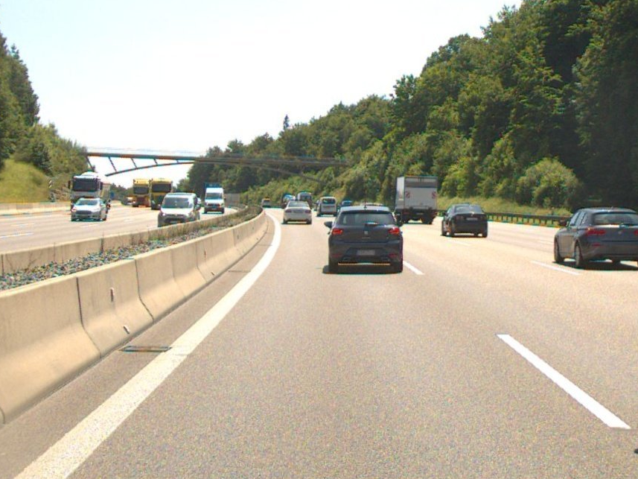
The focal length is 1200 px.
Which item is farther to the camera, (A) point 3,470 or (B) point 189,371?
(B) point 189,371

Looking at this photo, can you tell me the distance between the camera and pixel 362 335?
14240 millimetres

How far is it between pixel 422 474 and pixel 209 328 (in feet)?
27.4

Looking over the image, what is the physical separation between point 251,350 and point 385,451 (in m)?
5.26

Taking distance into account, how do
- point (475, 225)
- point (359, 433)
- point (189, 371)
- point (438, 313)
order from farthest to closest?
1. point (475, 225)
2. point (438, 313)
3. point (189, 371)
4. point (359, 433)

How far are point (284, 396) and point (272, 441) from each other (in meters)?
1.79

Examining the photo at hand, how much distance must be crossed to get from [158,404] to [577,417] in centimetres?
318

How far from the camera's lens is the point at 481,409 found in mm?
9166

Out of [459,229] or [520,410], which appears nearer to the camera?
[520,410]

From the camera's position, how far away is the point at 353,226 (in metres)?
25.4

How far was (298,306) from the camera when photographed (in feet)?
60.1

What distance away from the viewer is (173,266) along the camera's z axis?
62.0ft

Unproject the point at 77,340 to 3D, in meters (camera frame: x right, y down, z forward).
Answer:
(-2.25, 0.90, 11.38)

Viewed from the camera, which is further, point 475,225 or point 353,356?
point 475,225

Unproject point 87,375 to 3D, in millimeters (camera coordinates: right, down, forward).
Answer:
(-2060, 1150, 10819)

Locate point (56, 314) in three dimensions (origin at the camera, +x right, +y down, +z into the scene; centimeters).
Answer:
(-233, 63, 1079)

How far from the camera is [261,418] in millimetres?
8764

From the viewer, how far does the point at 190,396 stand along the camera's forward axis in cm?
981

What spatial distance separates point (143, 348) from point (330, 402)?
13.3 feet

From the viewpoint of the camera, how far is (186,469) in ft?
23.2

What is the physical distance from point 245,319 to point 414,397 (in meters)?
6.84

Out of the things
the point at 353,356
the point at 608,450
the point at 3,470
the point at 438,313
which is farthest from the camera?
the point at 438,313

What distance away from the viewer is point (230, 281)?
24.1m
